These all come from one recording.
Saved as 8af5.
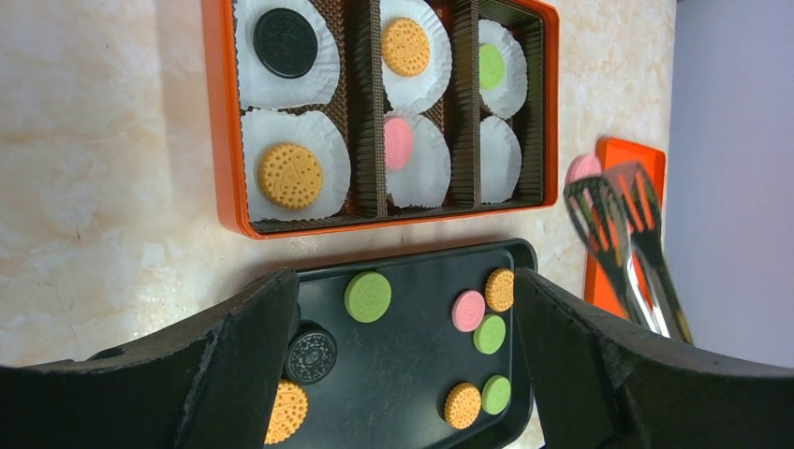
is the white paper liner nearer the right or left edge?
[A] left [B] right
A
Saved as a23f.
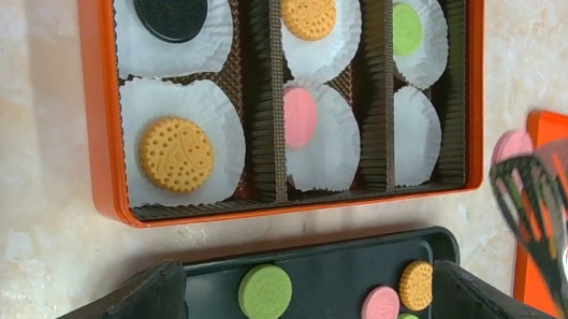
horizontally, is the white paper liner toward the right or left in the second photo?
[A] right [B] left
B
